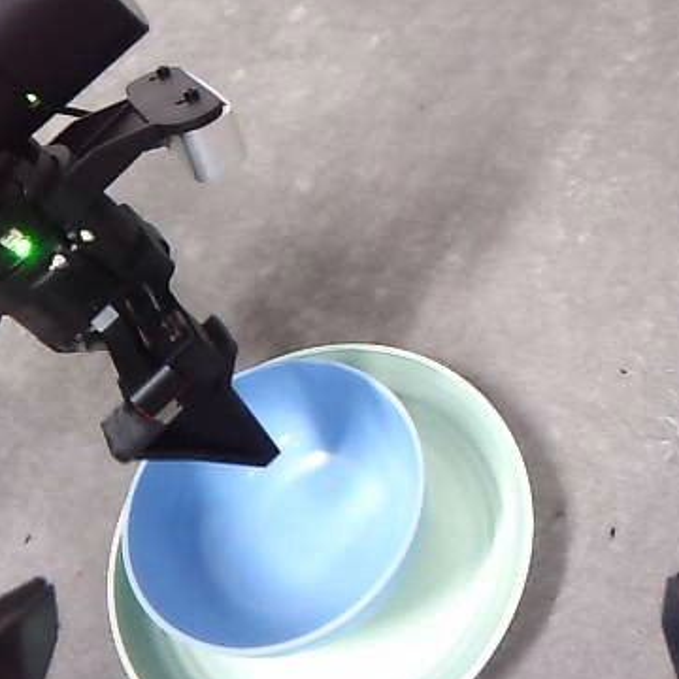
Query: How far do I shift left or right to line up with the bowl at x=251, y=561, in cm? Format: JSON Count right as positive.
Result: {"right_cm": -5.1}
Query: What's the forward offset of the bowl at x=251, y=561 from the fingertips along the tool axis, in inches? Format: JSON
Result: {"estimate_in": 9.5}
